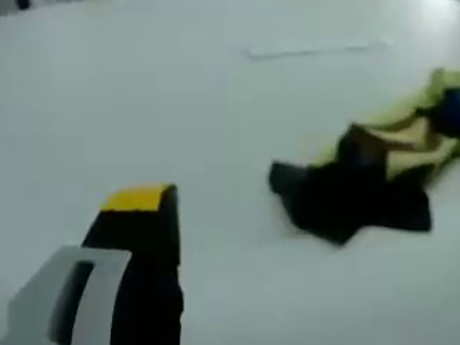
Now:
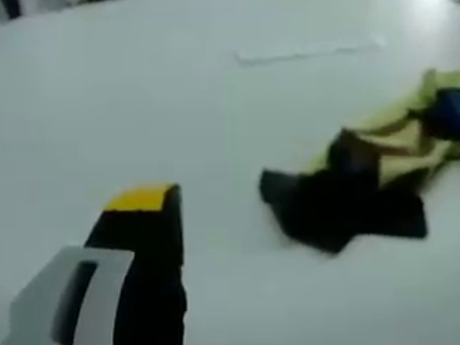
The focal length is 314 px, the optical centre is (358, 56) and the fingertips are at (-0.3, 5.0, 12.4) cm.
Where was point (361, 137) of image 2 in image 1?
[371, 132]
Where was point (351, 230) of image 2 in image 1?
[358, 222]
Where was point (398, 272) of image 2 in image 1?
[403, 264]
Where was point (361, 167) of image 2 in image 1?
[370, 161]
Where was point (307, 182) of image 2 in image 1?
[316, 174]
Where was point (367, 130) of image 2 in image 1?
[376, 125]
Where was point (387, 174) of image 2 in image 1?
[394, 168]
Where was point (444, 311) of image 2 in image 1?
[446, 304]
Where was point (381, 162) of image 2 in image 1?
[388, 157]
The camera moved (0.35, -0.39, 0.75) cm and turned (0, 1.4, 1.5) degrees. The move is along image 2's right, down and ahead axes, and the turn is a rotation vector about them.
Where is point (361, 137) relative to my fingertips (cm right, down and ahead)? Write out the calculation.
In image 1: (371, 132)
Lens distortion: small
Corrected for the turn = (371, 132) rotated by (0, -1.4, -1.5) degrees = (365, 132)
Disparity in y = 132 - 137 = -5 px, too small to triangulate
Depth by eye ≈ 32.5 cm
Right of the camera ≈ 0.4 cm
Down from the camera ≈ 8.7 cm
From the fingertips = (right, down, depth) - fingertips = (0.4, 8.7, 32.5) - (-0.3, 5.0, 12.4) = (0.7, 3.7, 20.1) cm
Is that point where the fingertips would close? no
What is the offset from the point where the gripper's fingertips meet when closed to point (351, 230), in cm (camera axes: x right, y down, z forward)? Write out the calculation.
In image 1: (358, 222)
Lens distortion: too large to triangulate
Depth by eye ≈ 25.4 cm
Right of the camera ≈ -0.6 cm
Down from the camera ≈ 15.9 cm
From the fingertips = (right, down, depth) - fingertips = (-0.6, 15.9, 25.4) - (-0.3, 5.0, 12.4) = (-0.3, 10.9, 13.0) cm
Is that point where the fingertips would close? no
